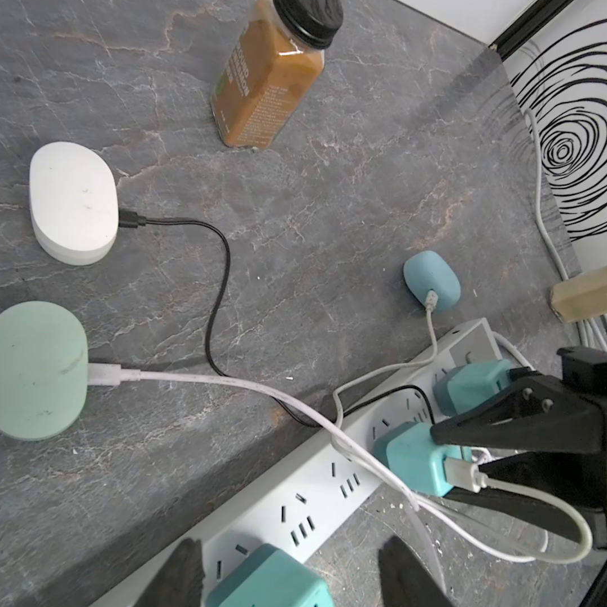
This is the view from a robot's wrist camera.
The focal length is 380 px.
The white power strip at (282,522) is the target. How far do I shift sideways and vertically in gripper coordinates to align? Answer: left 0.4cm, down 9.4cm
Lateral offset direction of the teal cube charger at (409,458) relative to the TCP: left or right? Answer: right
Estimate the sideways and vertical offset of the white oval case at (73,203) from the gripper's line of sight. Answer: left 11.0cm, up 5.6cm
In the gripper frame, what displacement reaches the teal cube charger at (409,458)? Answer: right 7.7cm, down 8.9cm, forward 12.1cm
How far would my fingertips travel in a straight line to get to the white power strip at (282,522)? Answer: 12.5cm
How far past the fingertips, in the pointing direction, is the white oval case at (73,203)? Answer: 13.9cm
